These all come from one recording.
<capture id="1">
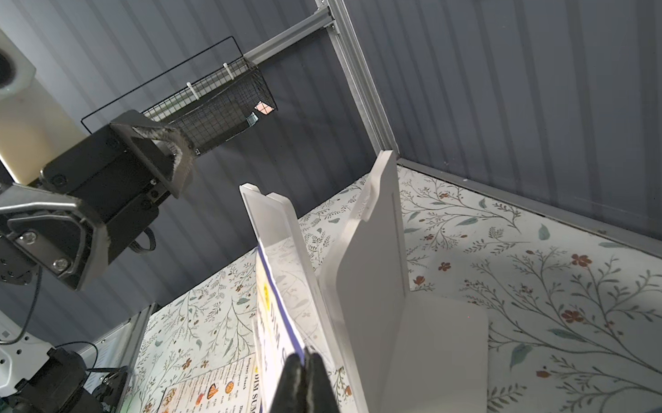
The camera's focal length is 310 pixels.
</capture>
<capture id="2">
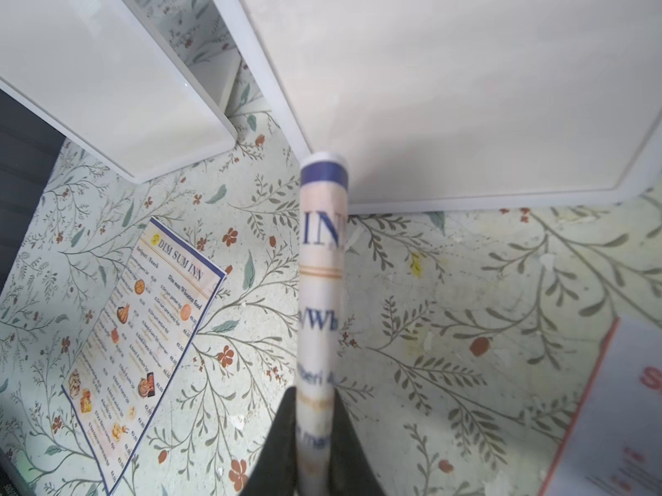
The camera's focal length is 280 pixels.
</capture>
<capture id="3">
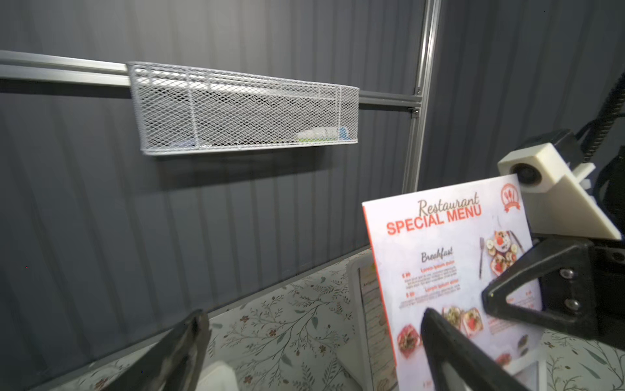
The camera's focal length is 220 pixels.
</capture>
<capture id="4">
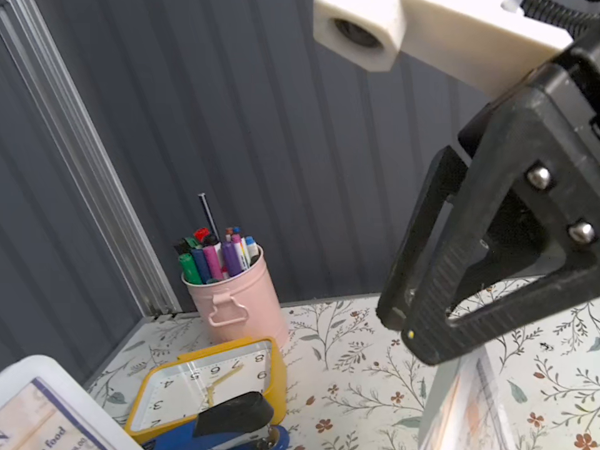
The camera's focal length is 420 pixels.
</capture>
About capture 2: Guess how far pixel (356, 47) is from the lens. Roughly 12.1cm
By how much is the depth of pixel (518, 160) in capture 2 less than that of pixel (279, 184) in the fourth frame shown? 48.2cm
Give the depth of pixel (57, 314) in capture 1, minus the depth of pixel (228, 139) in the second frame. 41.8cm
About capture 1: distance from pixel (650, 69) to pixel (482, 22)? Roughly 18.7cm
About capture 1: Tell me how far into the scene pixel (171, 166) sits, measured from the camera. Roughly 22.3cm
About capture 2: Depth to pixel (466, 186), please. Roughly 17.6cm
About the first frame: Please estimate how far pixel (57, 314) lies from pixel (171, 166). Roughly 75.4cm
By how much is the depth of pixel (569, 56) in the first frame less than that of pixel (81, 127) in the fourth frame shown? 30.8cm
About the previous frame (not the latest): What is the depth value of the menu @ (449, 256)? Roughly 15.8cm
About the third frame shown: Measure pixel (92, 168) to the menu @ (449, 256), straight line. Roughly 49.6cm
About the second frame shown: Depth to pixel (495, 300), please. Roughly 16.1cm
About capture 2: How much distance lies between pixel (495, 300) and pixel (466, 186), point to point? Roughly 6.4cm
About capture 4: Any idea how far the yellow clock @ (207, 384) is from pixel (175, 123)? Roughly 33.3cm
